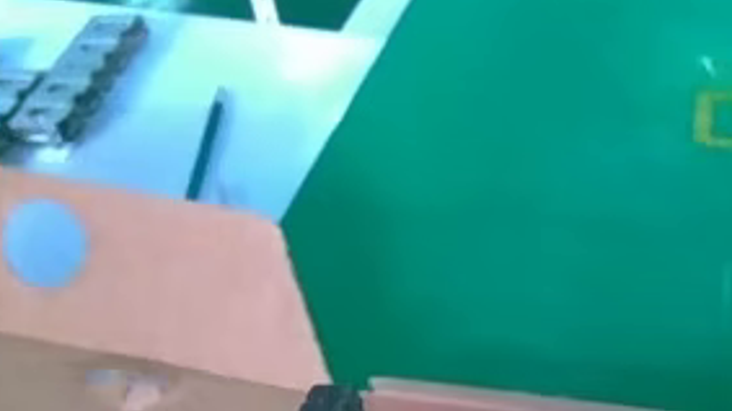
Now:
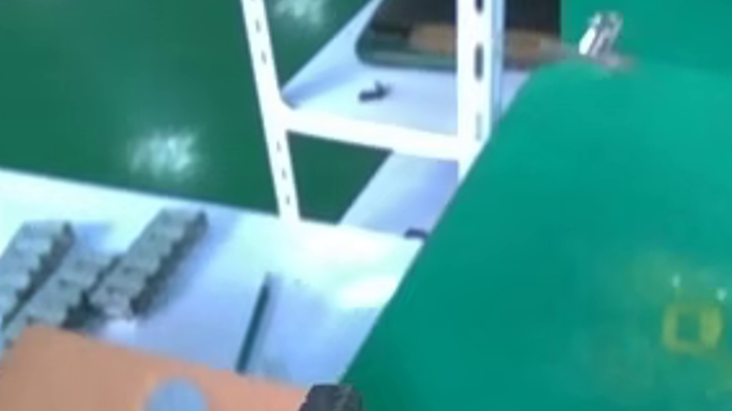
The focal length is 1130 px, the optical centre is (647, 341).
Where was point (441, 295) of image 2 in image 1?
[415, 95]
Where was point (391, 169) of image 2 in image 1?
out of view
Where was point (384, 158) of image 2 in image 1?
out of view
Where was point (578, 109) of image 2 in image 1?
out of view
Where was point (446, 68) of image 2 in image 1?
out of view
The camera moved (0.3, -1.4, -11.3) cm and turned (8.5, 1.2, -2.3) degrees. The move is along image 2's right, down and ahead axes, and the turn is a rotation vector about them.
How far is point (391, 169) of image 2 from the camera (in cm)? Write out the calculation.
In image 1: out of view, so can't triangulate
Estimated depth ≈ 182.9 cm
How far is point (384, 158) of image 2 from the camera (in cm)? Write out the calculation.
In image 1: out of view, so can't triangulate
Estimated depth ≈ 188.2 cm
